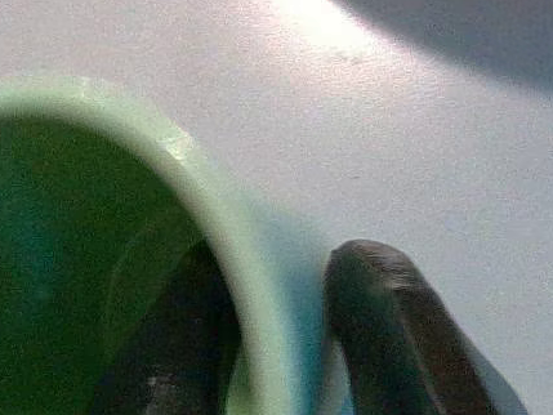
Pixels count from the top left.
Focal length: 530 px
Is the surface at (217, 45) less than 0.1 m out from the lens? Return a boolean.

false

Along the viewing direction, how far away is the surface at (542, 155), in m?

roughly 0.135 m

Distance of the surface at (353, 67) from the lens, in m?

roughly 0.153 m

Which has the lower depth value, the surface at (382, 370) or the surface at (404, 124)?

the surface at (382, 370)

